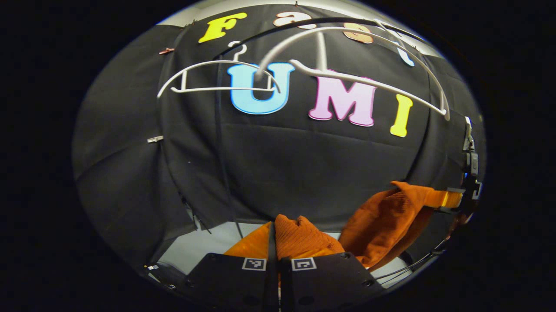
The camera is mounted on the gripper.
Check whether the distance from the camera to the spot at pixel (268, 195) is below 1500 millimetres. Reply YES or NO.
YES
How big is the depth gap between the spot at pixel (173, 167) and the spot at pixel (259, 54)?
It's 295 millimetres deeper.
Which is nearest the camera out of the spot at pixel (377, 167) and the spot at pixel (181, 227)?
The spot at pixel (377, 167) is closer.
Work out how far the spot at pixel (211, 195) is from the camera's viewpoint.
The depth is 995 millimetres.
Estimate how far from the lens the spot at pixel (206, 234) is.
About 979 millimetres from the camera.
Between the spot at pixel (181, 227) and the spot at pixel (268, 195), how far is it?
Looks like 954 millimetres.
